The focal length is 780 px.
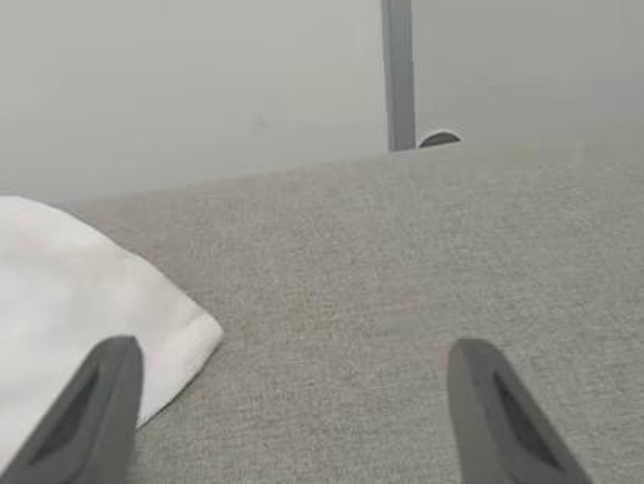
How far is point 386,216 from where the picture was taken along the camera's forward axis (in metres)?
0.343

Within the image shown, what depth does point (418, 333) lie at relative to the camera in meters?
0.269

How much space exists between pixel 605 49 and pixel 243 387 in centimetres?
51.6

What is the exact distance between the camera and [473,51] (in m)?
0.631

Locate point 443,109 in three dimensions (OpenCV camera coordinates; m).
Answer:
(0.100, -0.110, 0.653)

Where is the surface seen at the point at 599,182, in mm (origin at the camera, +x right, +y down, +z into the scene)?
(125, -27, 358)

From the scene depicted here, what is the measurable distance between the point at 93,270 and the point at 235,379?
58mm

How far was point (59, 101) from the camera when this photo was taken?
55.2cm

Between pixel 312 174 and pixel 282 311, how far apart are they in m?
0.135

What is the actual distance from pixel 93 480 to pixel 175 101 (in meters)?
0.508

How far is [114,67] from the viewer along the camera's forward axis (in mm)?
549

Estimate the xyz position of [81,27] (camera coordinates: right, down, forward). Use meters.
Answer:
(-0.168, -0.149, 0.532)

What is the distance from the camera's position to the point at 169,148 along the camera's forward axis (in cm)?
58.5

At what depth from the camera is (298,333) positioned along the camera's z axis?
0.274m

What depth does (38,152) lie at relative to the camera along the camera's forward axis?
56.8 centimetres

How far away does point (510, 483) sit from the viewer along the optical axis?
0.272 feet

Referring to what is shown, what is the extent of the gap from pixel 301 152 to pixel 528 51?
0.205 meters

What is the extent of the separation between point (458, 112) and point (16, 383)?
19.99 inches
